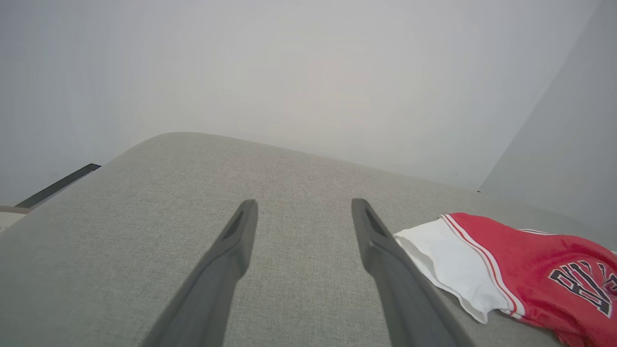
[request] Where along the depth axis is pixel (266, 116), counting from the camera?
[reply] ~72.8 cm
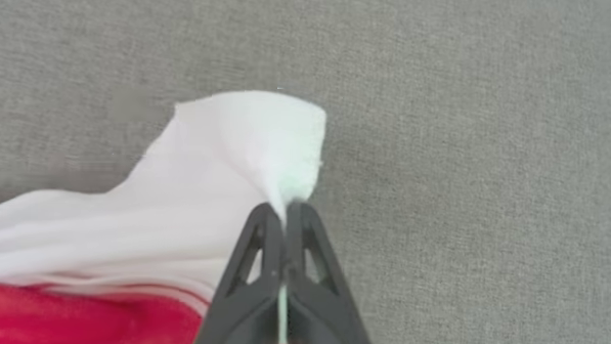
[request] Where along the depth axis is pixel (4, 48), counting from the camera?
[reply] ~22.3 cm
